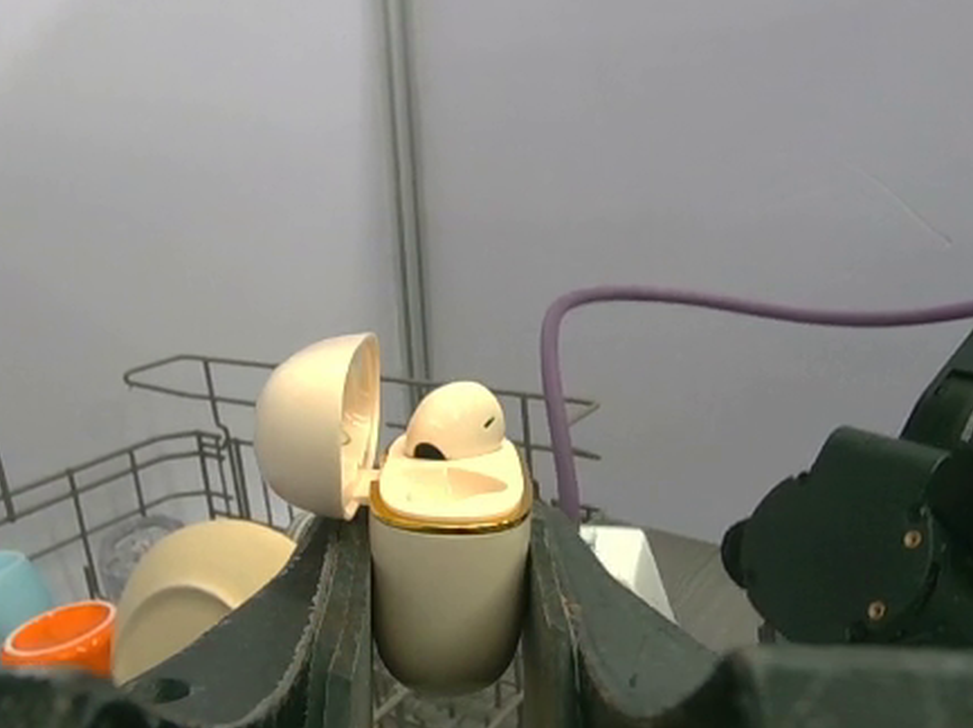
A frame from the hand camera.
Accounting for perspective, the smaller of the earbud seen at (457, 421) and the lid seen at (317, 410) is the earbud.
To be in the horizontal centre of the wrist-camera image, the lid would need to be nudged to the right.
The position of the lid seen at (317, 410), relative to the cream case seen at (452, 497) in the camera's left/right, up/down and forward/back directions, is 1.9 centimetres left, 1.2 centimetres up and 0.4 centimetres forward.
